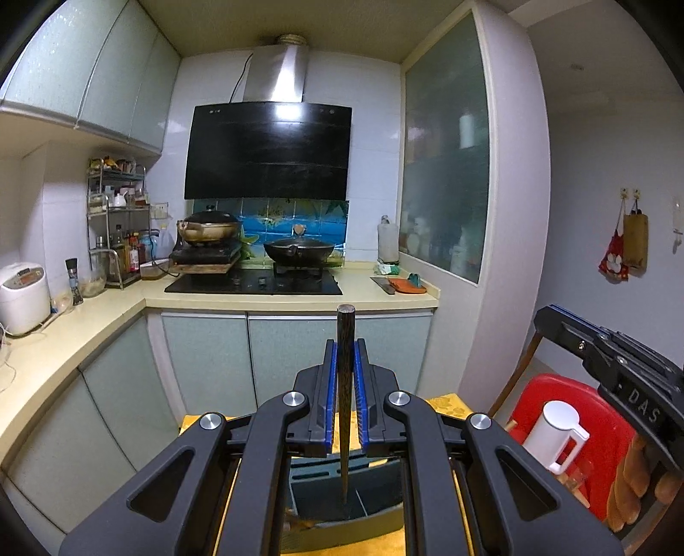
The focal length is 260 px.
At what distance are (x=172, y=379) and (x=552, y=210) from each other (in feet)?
8.93

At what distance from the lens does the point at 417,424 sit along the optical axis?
0.06m

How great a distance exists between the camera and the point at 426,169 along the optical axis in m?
1.15

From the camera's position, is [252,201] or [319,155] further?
[252,201]

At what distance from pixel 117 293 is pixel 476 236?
1.41m

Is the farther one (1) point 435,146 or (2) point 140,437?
(1) point 435,146

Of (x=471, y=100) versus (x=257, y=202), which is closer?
(x=471, y=100)

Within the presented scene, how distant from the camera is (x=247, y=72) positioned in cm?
106.4

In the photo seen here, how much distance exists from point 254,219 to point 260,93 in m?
0.70

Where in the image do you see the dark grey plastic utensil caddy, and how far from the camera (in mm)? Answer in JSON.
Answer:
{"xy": [319, 495], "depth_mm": 234}

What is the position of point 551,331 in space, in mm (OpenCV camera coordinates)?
(124, 28, 117)

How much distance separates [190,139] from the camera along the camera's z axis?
1043 mm

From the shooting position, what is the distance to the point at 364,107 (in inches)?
50.65

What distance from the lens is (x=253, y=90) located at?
1.05 m

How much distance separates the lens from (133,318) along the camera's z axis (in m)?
0.75

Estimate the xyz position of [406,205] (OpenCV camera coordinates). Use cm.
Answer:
(36.1, -43.7, 139.4)

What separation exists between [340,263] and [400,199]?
1.681 ft

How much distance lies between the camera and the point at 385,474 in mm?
255
